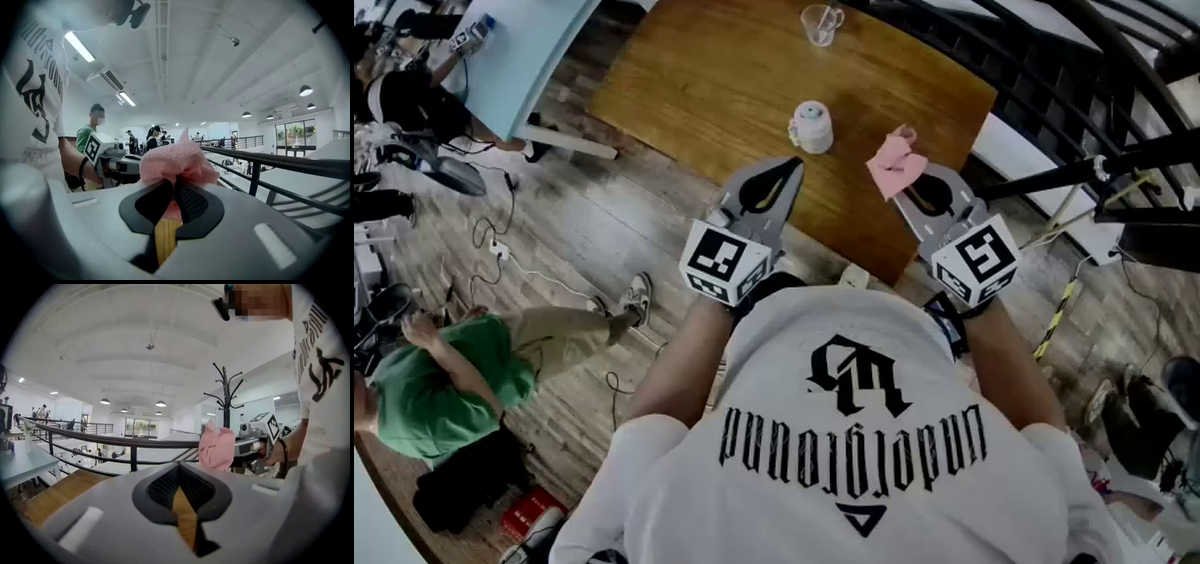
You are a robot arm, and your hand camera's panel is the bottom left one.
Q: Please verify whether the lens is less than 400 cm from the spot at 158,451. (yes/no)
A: yes
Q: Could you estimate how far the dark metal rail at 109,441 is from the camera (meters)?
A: 0.650 m
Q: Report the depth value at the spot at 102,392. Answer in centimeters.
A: 398.0 cm
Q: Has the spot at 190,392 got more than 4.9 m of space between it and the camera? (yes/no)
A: no
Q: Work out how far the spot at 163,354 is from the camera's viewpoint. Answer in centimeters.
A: 243.9 cm
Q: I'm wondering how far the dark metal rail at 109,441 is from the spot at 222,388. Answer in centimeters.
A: 227.0 cm
